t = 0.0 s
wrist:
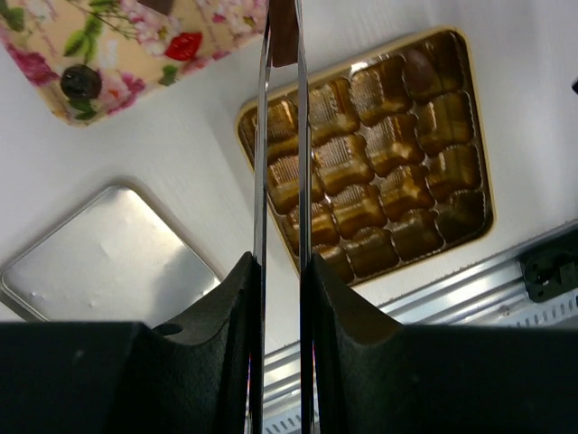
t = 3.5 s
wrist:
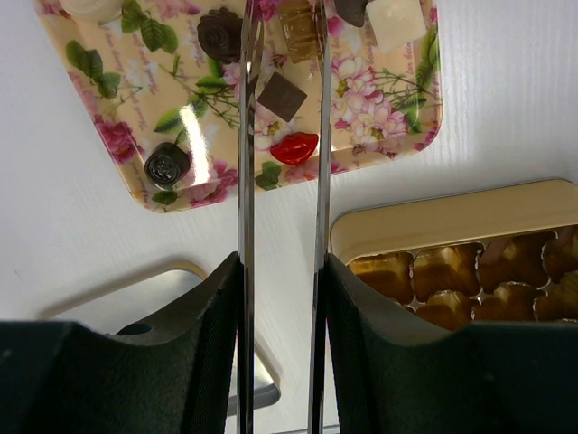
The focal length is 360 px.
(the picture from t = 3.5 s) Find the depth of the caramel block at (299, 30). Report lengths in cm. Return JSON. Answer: {"answer_cm": 19.0}
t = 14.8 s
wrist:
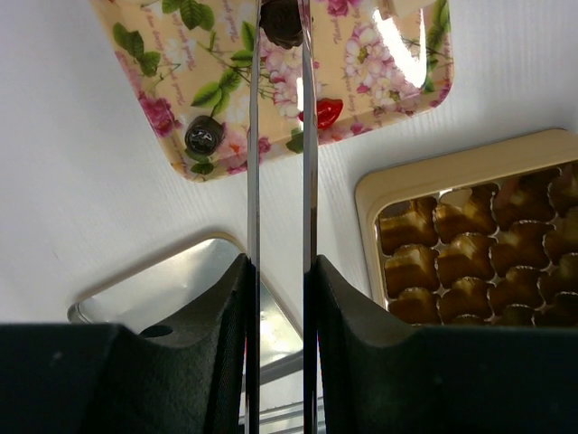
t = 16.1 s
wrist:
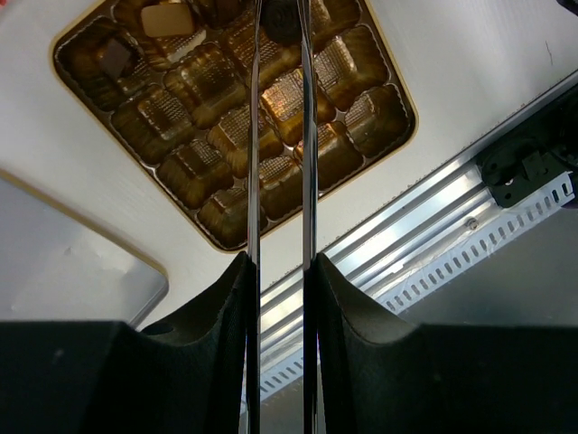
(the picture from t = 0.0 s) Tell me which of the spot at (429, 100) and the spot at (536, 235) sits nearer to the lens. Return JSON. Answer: {"answer": "spot at (429, 100)"}
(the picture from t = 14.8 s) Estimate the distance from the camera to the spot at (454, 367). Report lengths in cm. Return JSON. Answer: {"answer_cm": 3.2}
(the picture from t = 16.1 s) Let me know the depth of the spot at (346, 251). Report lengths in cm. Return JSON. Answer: {"answer_cm": 36.1}
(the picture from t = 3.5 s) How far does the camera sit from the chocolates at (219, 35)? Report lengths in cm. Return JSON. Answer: {"answer_cm": 19.4}
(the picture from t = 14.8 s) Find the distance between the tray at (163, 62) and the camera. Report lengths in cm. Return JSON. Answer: {"answer_cm": 24.4}
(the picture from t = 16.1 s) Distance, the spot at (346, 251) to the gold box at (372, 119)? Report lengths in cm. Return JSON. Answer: {"answer_cm": 13.9}
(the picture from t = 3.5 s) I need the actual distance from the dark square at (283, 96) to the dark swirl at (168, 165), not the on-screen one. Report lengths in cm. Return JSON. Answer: {"answer_cm": 8.9}
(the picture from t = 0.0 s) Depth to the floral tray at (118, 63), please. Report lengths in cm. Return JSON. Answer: {"answer_cm": 28.4}
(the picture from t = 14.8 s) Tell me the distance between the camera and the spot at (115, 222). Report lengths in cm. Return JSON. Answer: {"answer_cm": 30.1}
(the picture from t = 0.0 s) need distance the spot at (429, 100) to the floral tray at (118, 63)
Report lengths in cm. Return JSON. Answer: {"answer_cm": 25.0}
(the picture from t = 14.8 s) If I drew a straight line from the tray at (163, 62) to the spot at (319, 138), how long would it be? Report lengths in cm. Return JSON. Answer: {"answer_cm": 12.2}
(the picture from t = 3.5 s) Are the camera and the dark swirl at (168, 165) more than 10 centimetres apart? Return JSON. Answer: {"answer": true}
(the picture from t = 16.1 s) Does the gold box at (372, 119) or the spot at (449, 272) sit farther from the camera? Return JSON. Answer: {"answer": "spot at (449, 272)"}
